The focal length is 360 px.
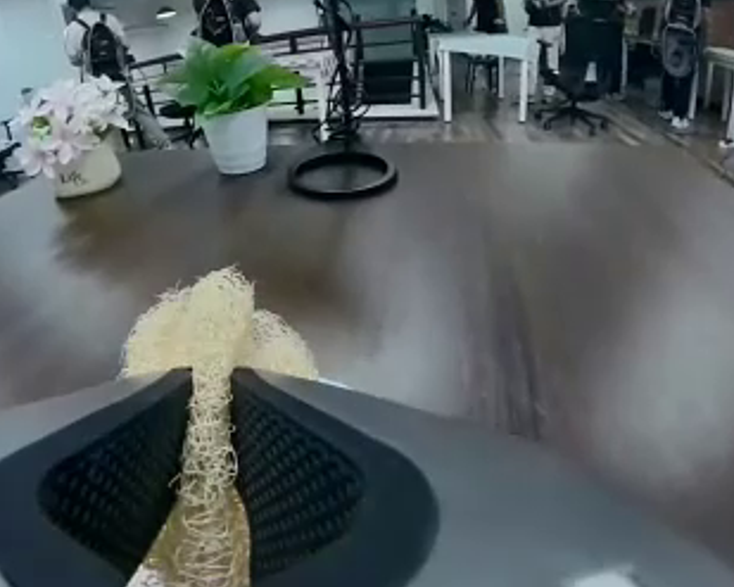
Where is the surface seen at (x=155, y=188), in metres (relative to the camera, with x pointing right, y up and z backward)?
(-0.297, 0.143, -0.439)

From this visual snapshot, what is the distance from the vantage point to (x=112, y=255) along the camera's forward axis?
0.303 m

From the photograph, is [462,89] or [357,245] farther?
[462,89]

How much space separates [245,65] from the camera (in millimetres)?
378

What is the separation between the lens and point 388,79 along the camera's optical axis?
3198 millimetres

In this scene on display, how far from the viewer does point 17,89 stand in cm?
227.3

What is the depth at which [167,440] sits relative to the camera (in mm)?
95

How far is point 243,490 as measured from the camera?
0.110 metres

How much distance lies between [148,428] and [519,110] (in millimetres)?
4071

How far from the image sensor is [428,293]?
280mm

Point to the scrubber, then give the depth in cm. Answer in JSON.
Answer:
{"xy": [212, 341], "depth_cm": 10.9}

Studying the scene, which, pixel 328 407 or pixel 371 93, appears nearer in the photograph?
pixel 328 407

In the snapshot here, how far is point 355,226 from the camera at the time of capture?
35.7 centimetres

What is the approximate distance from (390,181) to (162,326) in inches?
14.72

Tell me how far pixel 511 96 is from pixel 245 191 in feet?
13.505

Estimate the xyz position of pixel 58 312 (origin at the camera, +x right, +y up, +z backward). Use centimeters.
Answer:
(-24.8, -3.1, -23.0)

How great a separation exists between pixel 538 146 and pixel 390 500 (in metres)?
0.592
